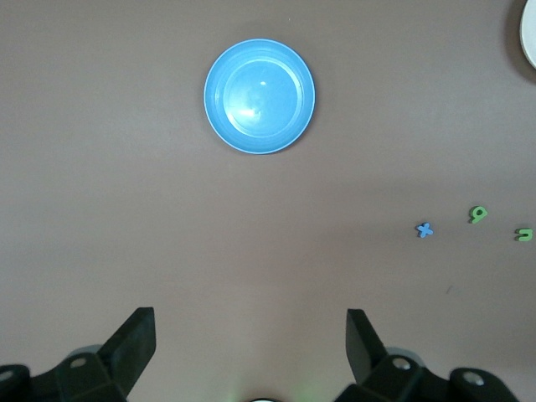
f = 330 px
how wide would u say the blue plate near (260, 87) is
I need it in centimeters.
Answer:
Something like 19.8 cm.
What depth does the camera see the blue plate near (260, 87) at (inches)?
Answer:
Depth: 23.5 in.
